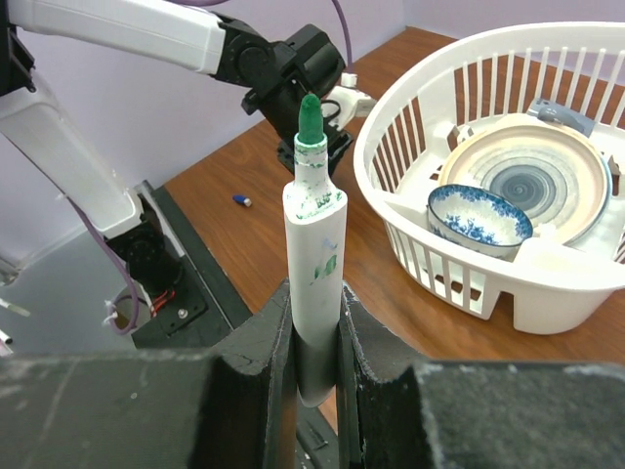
depth reading for the spot at column 365, row 87 ... 82 centimeters
the spot at column 367, row 281 to the spot at column 253, row 175 straight line ... 34 centimeters
shallower of the spot at column 368, row 343 and the spot at column 80, row 236 ... the spot at column 368, row 343
nearest to cam (the spot at column 516, row 296|the spot at column 396, row 346) ... the spot at column 396, row 346
the spot at column 253, row 175 camera depth ... 74 centimeters
depth reading for the spot at column 367, row 281 ... 53 centimeters
